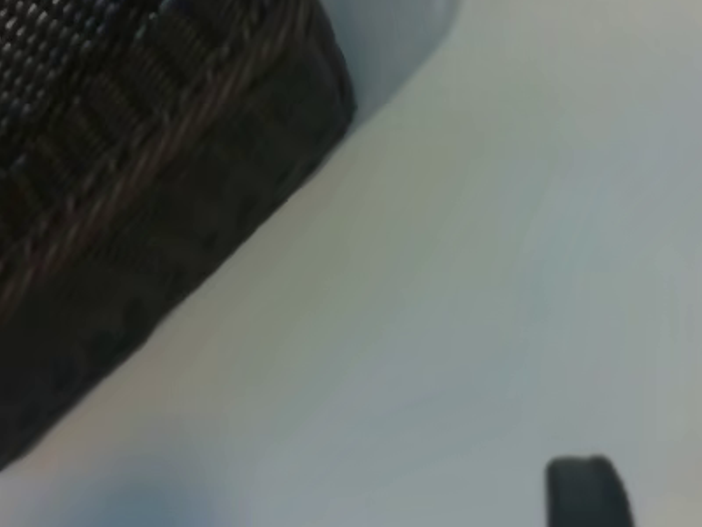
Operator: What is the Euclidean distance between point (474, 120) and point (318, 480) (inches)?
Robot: 6.1 inches.
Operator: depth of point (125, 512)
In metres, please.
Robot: 0.364 metres.
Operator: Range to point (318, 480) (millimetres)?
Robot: 333 millimetres.
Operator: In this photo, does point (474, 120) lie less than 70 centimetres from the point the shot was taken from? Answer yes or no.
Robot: Yes.
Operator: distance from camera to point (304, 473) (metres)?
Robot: 0.337 metres.
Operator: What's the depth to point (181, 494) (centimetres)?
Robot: 35.7 centimetres.
